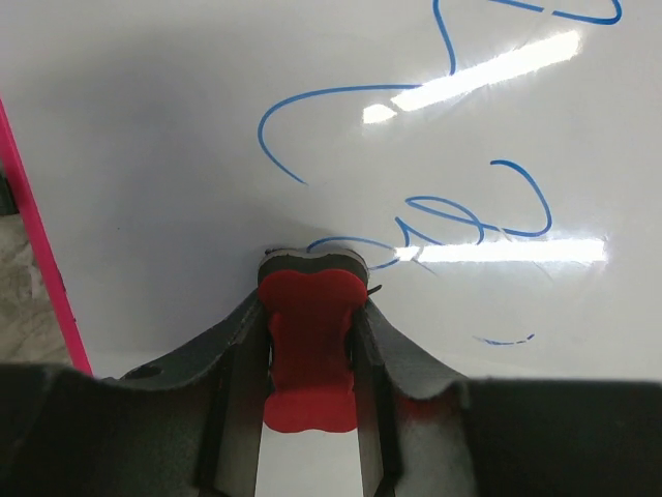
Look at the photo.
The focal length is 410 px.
### What is the depth value of pixel column 256, row 16?
139 millimetres

### Pixel column 120, row 334 and pixel column 199, row 286: distance?
45 millimetres

### Check if pixel column 471, row 342 is closer to camera than pixel column 41, row 62. Return a boolean.
False

